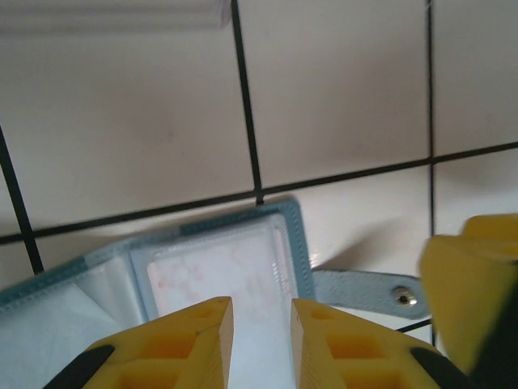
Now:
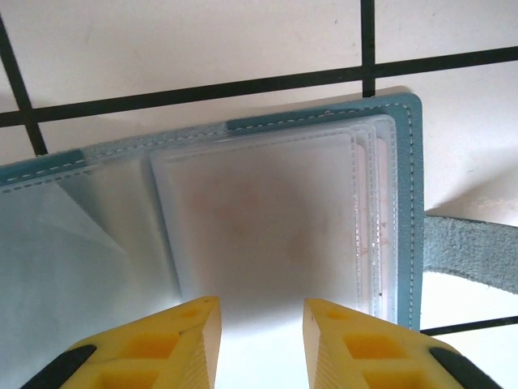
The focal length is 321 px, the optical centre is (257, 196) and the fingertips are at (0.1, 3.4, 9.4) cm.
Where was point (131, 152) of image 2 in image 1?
[116, 254]
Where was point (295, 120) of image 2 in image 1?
[223, 221]
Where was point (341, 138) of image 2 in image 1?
[254, 231]
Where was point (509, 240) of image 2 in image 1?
[361, 279]
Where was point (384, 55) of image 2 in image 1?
[267, 182]
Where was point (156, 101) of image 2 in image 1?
[123, 218]
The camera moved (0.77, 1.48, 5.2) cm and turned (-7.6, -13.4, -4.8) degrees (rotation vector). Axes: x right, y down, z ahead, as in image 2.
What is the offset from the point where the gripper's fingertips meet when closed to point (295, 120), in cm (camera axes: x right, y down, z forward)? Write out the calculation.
In image 1: (223, 221)
Lens distortion: small
Without the rotation = (223, 221) rotated by (7.6, 13.4, 4.8) degrees = (298, 178)
Shift in y = 178 - 120 = 58 px
Pixels from centre = 178 - 196 = -18 px
Depth = (focal length * move down - pixels from centre * move ahead) / shift = (321 * 1.48 - (-18) * 5.2) / 58 = (475.08 - (-93.6)) / 58 = 568.68 / 58 = 9.8 cm
Right of the camera = (x - centre x) * depth / focal length = (295 - 257) * 9.8 / 321 = 1.2 cm
Down from the camera = (y - centre y) * depth / focal length = (120 - 196) * 9.8 / 321 = -2.3 cm
From the fingertips = (right, down, depth) - fingertips = (1.2, -2.3, 9.8) - (0.1, 3.4, 9.4) = (1.1, -5.7, 0.4) cm
If I closed now, would that point be between the fingertips? no
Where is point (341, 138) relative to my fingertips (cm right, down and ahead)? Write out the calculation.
In image 1: (254, 231)
Lens distortion: small
Without the rotation = (254, 231) rotated by (7.6, 13.4, 4.8) degrees = (329, 191)
Shift in y = 191 - 138 = 53 px
Pixels from centre = 191 - 196 = -5 px
Depth = (focal length * move down - pixels from centre * move ahead) / shift = (321 * 1.48 - (-5) * 5.2) / 53 = (475.08 - (-26)) / 53 = 501.08 / 53 = 9.5 cm
Right of the camera = (x - centre x) * depth / focal length = (341 - 257) * 9.5 / 321 = 2.5 cm
Down from the camera = (y - centre y) * depth / focal length = (138 - 196) * 9.5 / 321 = -1.7 cm
From the fingertips = (right, down, depth) - fingertips = (2.5, -1.7, 9.5) - (0.1, 3.4, 9.4) = (2.4, -5.1, 0.1) cm
If I closed now, would that point be between the fingertips? no
